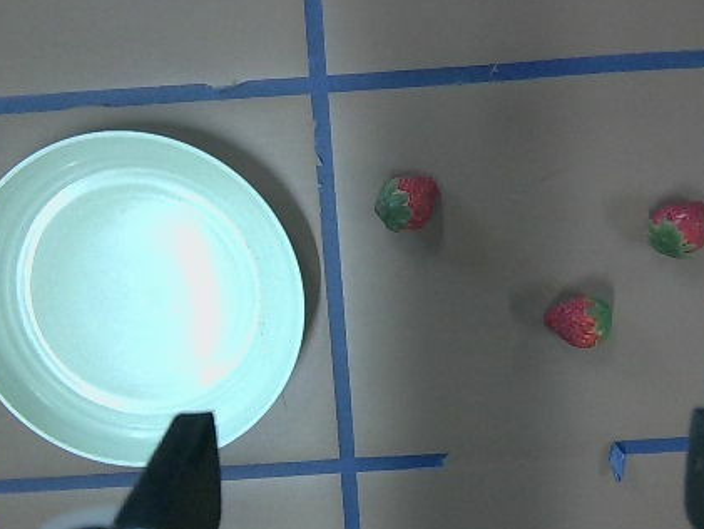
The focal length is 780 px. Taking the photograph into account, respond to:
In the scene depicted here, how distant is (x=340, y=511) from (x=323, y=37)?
0.970ft

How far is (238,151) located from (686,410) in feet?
1.043

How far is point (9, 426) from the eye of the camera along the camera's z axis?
19.90 inches

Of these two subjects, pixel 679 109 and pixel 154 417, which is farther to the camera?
pixel 154 417

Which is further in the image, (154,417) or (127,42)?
(154,417)

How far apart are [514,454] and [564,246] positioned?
0.451ft

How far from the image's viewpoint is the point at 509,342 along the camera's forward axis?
1.562 ft

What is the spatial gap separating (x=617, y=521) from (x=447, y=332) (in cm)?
17.2

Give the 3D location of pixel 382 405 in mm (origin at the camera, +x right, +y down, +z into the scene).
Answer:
(19, 88, 491)

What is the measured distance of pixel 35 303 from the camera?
476 mm

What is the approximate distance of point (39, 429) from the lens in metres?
0.479

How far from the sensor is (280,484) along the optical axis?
508 millimetres

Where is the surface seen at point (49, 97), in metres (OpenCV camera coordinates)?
(-0.172, -0.095, 0.453)

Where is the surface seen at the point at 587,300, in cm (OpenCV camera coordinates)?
(13.7, 2.1, 44.9)

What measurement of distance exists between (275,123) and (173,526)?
0.352m

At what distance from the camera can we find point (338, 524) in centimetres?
51.3

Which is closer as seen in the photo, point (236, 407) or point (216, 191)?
point (216, 191)

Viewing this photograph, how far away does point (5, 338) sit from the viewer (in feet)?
1.558

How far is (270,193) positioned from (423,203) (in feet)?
0.301

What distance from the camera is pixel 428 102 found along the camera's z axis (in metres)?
0.442

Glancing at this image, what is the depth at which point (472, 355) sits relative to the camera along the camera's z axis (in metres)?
0.480
